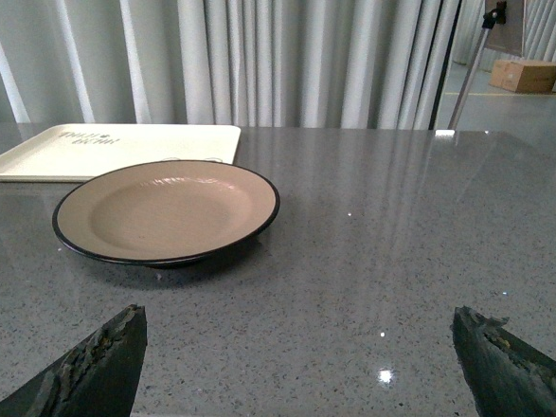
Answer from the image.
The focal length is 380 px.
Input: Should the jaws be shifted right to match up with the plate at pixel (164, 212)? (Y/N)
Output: N
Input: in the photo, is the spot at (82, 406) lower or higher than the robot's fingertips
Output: lower
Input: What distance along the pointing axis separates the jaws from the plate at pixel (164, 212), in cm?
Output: 30.0cm
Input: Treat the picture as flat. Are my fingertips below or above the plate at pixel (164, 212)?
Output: below
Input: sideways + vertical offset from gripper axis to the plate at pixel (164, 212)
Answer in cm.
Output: 11.7cm left; 12.3cm down
